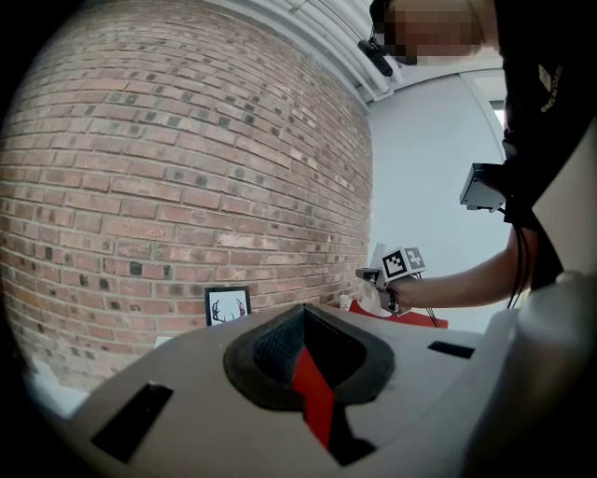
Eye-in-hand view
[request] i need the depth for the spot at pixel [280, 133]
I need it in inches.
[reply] 20.6 inches
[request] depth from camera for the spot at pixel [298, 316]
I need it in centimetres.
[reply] 9.4 centimetres
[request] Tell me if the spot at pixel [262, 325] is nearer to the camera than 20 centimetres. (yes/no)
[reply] Yes
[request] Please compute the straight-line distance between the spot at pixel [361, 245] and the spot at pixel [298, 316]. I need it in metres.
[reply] 1.007 metres
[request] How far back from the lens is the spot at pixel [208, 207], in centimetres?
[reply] 38.9 centimetres
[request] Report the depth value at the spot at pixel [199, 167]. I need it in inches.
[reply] 14.0 inches
